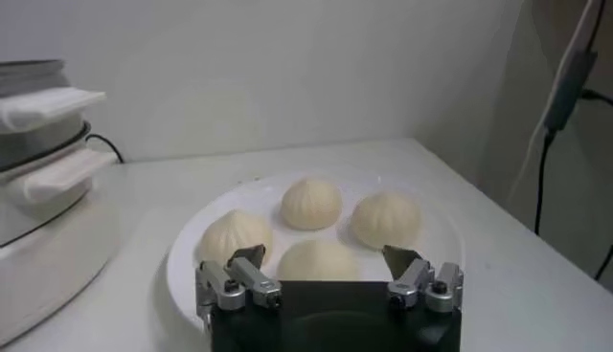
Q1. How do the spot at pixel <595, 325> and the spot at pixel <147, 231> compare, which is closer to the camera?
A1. The spot at pixel <595, 325>

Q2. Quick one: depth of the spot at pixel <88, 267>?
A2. 0.334 m

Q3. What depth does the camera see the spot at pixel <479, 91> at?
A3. 0.658 m

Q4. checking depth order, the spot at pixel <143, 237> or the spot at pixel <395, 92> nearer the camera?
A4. The spot at pixel <143, 237>

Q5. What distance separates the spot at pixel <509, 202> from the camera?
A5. 0.786 m

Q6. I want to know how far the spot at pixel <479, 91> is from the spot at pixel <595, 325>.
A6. 0.502 m

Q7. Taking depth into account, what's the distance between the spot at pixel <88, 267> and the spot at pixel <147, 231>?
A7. 0.100 m

